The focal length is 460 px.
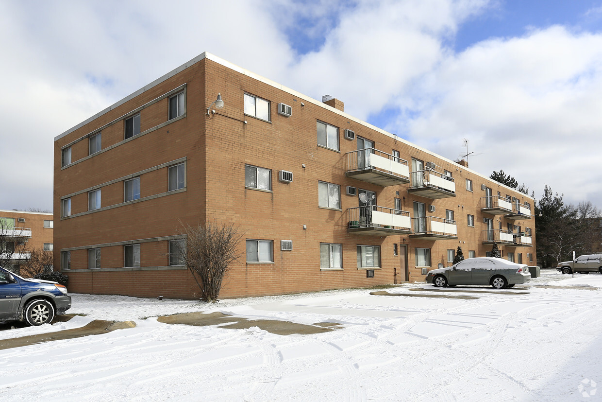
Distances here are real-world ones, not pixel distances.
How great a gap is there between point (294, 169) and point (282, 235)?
10.3 ft

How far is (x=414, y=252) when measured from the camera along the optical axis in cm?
2966

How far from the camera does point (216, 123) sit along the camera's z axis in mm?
17359

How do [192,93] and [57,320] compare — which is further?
[192,93]

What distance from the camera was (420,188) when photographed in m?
28.6

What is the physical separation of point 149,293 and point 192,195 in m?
4.86

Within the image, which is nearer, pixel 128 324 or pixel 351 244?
pixel 128 324

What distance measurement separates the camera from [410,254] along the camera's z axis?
95.5 ft

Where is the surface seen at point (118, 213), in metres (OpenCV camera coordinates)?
(-8.50, 0.59, 21.42)

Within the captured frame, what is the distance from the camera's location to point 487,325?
31.5 feet

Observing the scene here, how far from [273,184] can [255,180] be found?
962 mm

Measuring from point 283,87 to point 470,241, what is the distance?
947 inches

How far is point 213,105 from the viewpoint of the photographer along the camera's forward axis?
56.4ft

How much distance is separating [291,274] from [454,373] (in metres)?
14.3

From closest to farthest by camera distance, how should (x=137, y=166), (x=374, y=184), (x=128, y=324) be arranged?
(x=128, y=324) < (x=137, y=166) < (x=374, y=184)

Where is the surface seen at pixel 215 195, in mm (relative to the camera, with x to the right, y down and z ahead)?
(-3151, -215, 16984)

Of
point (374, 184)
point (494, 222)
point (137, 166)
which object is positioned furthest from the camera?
point (494, 222)

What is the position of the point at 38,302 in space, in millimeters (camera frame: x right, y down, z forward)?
(-6383, 2456, 11172)

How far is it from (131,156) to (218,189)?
6181 mm

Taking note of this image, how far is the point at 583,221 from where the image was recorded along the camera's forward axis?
65.1 metres

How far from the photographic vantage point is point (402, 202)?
2869 cm

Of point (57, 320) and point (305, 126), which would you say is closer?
point (57, 320)

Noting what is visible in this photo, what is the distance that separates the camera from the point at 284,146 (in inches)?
797
